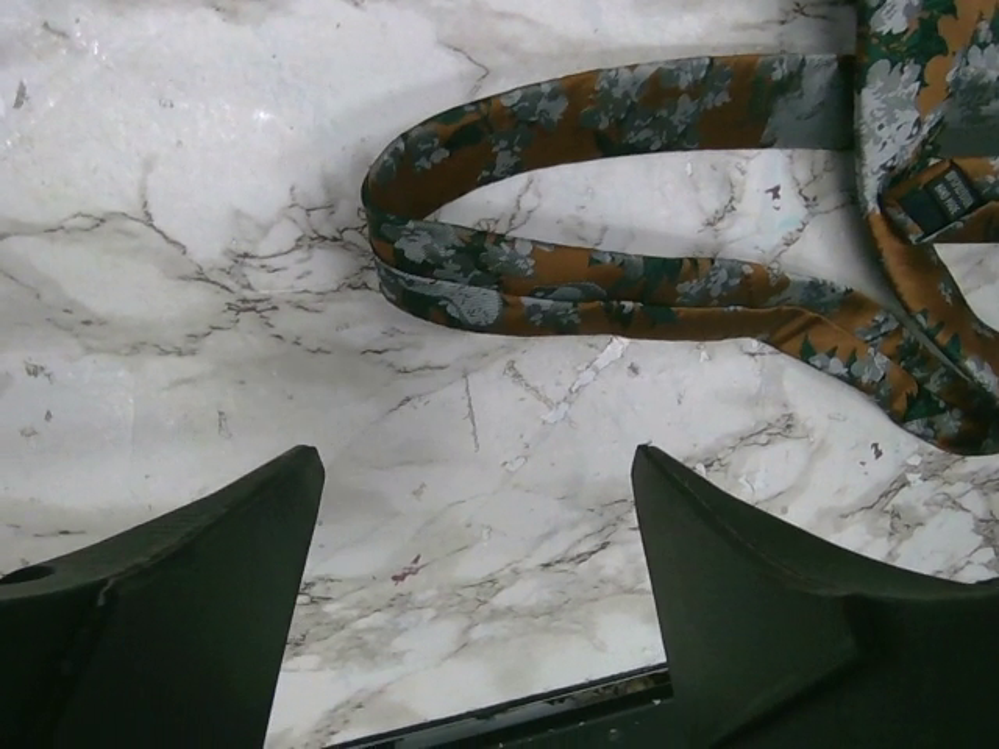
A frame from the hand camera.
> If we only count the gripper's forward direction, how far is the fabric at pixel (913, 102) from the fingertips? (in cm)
12.5 cm
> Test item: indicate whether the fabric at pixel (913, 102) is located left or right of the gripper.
right
